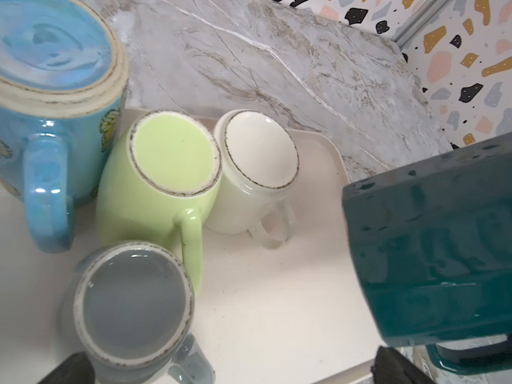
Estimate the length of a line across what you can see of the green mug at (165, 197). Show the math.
Real size: about 6.7 cm
Opposite edges: (99, 185), (212, 207)
Size in pixels = sqrt((212 - 99)^2 + (207 - 185)^2) = 115 px
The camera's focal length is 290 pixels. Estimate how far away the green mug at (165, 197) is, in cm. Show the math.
Distance = focal length * real size / size in pixels = 290 * 6.7 / 115 = 16.9 cm
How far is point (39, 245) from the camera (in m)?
0.163
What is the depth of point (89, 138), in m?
0.161
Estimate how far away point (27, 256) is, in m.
0.202
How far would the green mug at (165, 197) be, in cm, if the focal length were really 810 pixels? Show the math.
Distance = focal length * real size / size in pixels = 810 * 6.7 / 115 = 47.2 cm
